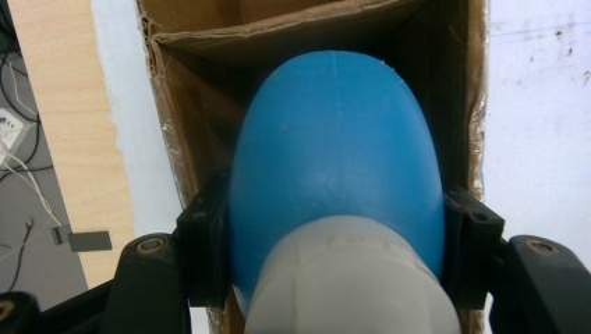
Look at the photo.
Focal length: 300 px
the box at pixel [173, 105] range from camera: 9.9 centimeters
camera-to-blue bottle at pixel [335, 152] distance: 7.1 centimeters
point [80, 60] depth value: 27.8 centimeters
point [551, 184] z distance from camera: 25.5 centimeters
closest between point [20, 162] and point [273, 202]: Point [273, 202]
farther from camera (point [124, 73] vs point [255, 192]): Point [124, 73]
